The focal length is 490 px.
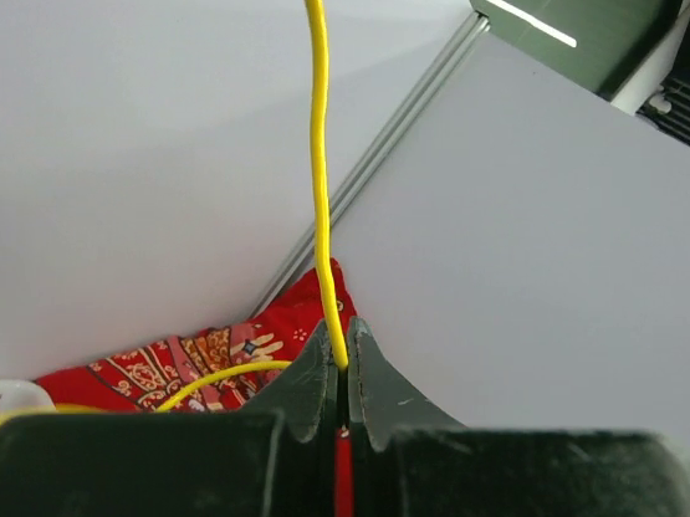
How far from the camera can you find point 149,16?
1.592 ft

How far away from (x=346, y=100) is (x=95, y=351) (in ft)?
1.87

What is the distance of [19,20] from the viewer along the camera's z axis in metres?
0.41

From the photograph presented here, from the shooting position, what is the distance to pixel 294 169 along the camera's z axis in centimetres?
81.2

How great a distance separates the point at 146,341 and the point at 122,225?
284 millimetres

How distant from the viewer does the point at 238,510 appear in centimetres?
3.0

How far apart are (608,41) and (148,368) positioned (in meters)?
2.47

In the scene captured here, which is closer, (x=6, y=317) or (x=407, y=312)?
(x=6, y=317)

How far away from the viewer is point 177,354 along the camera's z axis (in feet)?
2.69

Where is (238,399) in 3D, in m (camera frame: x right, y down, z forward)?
(-0.179, 0.236, 0.805)

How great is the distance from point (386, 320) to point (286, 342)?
19.2cm

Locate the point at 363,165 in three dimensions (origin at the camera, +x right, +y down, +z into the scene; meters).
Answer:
(0.035, -0.176, 0.930)

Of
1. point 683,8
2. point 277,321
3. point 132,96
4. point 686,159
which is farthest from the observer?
point 683,8

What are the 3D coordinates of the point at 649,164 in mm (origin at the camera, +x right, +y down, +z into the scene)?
(469, -144, 746)

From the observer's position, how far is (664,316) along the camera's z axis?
71.9cm

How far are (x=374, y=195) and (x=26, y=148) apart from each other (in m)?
0.59

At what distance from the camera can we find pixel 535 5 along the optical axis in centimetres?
224.7

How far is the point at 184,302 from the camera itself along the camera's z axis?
33.25 inches

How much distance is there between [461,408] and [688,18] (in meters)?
2.53

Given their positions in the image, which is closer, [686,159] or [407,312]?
[686,159]

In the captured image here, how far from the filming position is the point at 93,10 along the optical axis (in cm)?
44.7

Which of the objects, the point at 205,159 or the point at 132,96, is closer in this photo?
the point at 132,96

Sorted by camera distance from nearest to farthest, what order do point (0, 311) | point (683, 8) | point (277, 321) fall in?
point (0, 311)
point (277, 321)
point (683, 8)
